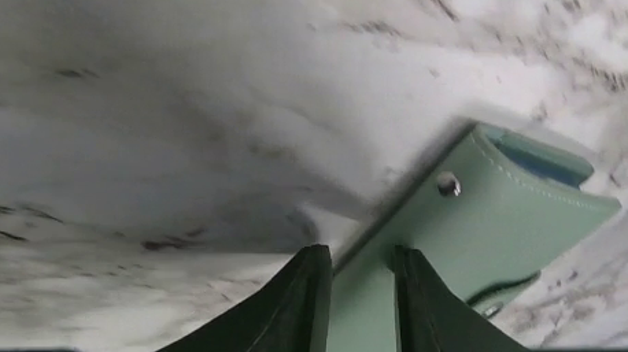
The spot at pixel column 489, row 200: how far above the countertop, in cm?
1.6 centimeters

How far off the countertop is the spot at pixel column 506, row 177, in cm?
1.6 centimeters

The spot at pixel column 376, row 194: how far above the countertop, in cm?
0.0 centimeters

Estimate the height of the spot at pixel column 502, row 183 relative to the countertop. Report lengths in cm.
1.6 centimeters

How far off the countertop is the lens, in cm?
8.0 centimeters

